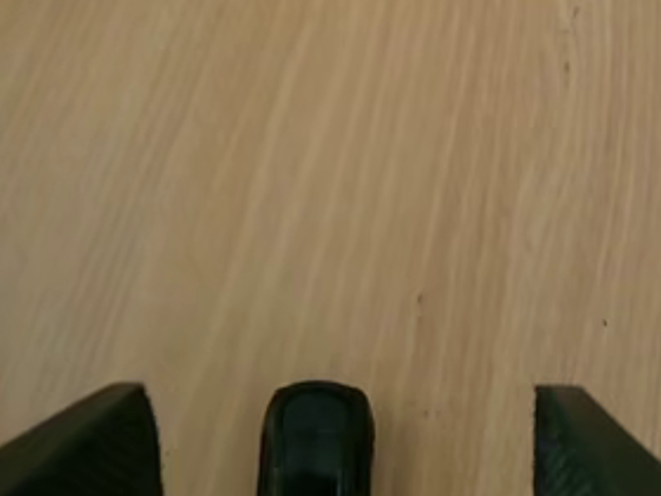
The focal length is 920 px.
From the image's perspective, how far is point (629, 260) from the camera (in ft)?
0.86

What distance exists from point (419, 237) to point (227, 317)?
5.9 centimetres

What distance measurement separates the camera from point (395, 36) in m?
0.30

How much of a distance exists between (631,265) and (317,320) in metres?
0.09

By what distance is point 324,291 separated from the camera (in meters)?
0.26

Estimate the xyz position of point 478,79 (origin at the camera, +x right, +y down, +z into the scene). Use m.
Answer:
(0.048, -0.054, 0.289)

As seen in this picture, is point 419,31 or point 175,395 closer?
point 175,395

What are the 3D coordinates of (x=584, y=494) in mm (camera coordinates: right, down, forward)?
(27, 26, 97)

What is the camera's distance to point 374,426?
0.775ft

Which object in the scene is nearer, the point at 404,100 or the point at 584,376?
the point at 584,376

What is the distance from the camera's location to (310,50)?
297 mm

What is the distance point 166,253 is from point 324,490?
0.09 meters

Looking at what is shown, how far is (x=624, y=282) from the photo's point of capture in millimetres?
260

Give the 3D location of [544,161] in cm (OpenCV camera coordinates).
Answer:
(6.6, -2.7, 27.7)

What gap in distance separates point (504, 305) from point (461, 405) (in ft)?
0.10

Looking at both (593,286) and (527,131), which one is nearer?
(593,286)

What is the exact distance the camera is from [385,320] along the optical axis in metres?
0.26

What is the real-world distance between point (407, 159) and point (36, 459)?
191 mm

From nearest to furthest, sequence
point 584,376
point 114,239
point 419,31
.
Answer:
point 584,376, point 114,239, point 419,31

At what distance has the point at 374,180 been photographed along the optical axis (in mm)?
277

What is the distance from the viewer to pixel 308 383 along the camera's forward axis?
23.5 cm

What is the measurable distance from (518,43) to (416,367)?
114mm

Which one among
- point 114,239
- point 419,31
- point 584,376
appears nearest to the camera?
point 584,376
